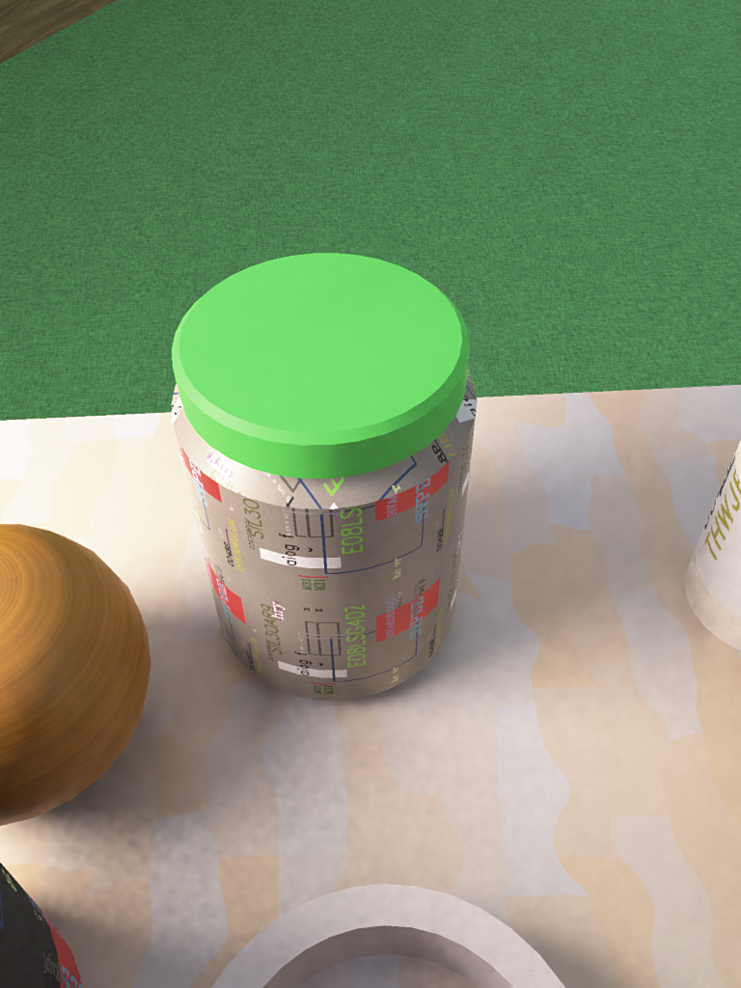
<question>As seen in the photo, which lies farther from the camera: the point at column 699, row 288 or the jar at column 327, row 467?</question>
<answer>The point at column 699, row 288.</answer>
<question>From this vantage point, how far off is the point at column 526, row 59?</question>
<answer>~267 centimetres.</answer>
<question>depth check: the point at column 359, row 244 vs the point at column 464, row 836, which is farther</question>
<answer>The point at column 359, row 244.</answer>
